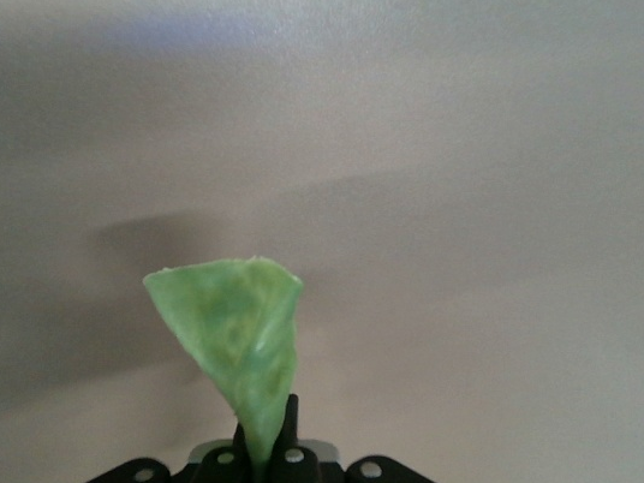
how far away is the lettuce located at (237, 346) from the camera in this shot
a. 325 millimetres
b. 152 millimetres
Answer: b.
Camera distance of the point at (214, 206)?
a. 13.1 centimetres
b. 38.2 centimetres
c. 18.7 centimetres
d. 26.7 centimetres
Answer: c.
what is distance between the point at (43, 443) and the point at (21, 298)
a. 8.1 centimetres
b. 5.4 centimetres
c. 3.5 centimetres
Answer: a.
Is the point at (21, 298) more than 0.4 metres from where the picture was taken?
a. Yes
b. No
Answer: b.
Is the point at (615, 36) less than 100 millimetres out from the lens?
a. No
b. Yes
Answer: a.
